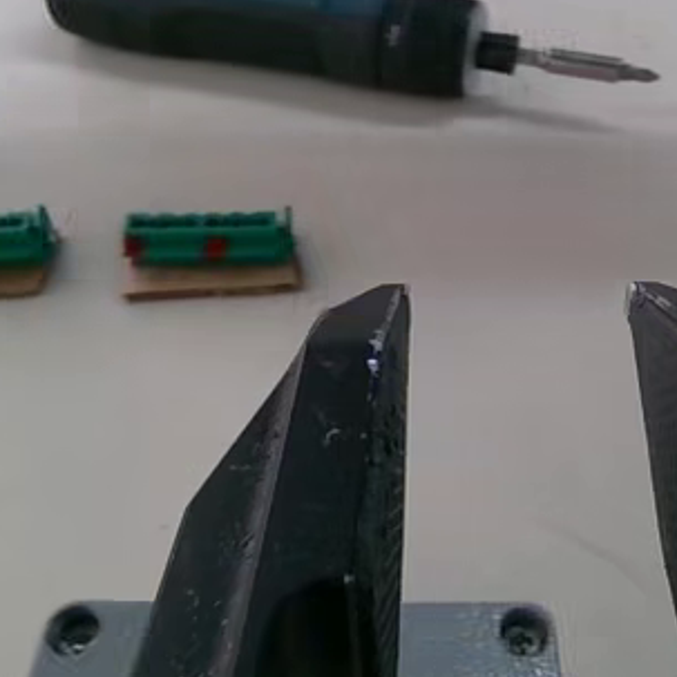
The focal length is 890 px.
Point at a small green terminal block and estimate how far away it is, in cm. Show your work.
Pixel: (253, 237)
Endpoints: (123, 241), (291, 236)
Apparent size = √((291 − 123)² + (241 − 236)²) = 168 px
Real size ≈ 4.8 cm
Depth = focal length × real size ÷ apparent size = 890 × 4.8 ÷ 168 = 25.4 cm
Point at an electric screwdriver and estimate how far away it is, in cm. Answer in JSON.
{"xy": [363, 32], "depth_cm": 33.0}
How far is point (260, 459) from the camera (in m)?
0.07
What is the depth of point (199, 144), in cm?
31.6
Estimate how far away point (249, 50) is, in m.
0.34
